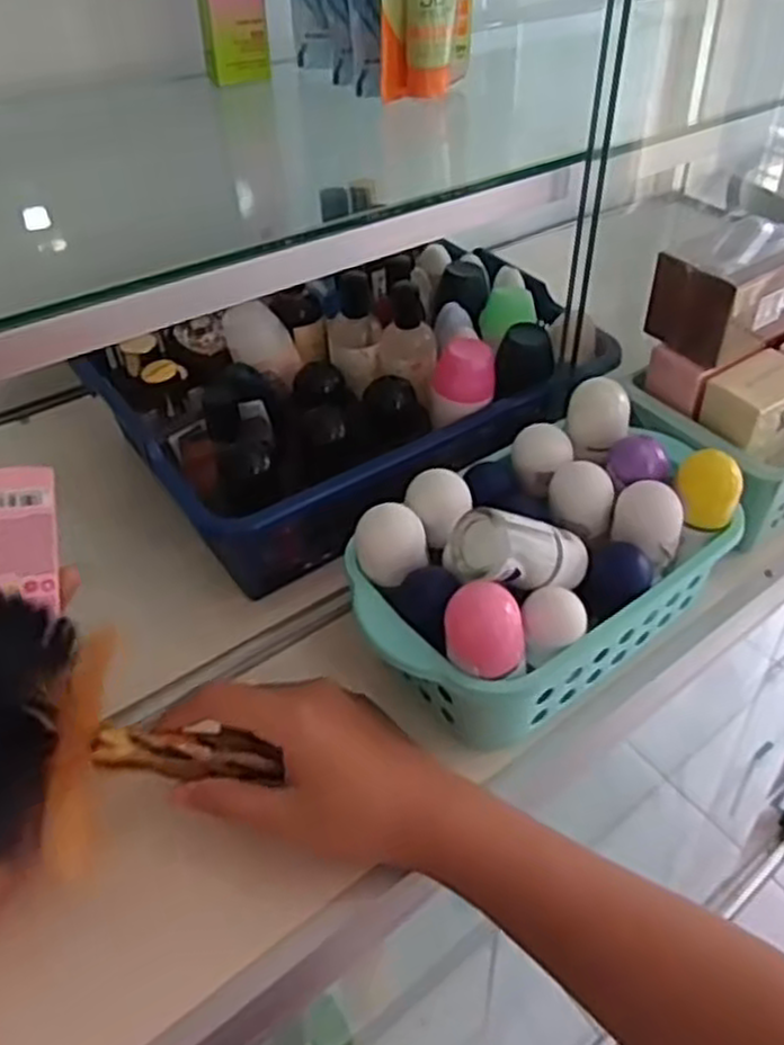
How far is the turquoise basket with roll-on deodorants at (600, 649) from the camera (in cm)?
48.2
